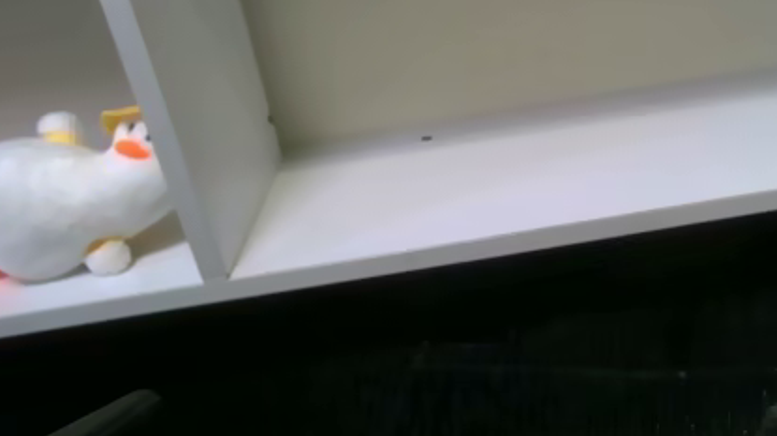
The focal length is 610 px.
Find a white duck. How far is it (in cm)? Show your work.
Pixel: (57, 203)
Edges: (5, 141), (27, 280)
Apparent span = √((27 - 5)² + (280 - 141)²) = 141 px
Physical span ≈ 7.1 cm
Depth = focal length × physical span / apparent span = 610 × 7.1 / 141 = 30.7 cm
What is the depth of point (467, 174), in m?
0.372
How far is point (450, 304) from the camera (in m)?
0.389
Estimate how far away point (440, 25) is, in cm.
42.5
